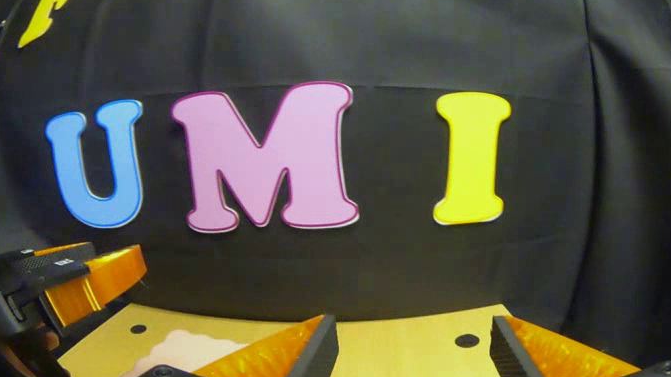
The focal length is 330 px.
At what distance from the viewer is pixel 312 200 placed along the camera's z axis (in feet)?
2.009

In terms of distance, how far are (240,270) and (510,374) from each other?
2.135 ft

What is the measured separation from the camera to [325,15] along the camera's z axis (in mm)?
542

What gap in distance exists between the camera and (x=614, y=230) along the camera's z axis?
1.883ft

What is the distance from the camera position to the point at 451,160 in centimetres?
60.8

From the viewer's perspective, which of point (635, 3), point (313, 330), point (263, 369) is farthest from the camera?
point (635, 3)

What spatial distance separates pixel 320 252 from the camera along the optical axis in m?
0.652

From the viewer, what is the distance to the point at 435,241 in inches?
25.66

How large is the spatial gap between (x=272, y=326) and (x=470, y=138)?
68.7 centimetres

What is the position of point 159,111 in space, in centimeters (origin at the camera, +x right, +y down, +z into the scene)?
(-36.4, -16.6, 55.8)

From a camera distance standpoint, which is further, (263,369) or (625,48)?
(625,48)

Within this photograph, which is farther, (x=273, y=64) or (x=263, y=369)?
(x=273, y=64)

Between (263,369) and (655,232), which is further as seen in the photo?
(655,232)

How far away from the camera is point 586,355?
73 mm

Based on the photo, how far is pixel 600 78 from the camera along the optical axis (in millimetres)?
573

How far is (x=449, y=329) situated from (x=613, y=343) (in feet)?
1.631

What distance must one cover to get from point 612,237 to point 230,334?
3.322 ft

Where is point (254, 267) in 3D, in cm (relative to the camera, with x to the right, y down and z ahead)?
(-18.2, 19.1, 66.3)

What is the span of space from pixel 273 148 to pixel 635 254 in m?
0.888

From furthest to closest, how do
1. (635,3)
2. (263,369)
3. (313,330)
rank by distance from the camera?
(635,3) > (313,330) > (263,369)

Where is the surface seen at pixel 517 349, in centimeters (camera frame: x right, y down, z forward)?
(6.4, 7.1, 9.2)

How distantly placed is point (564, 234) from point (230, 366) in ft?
2.774

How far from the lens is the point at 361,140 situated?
0.593 metres
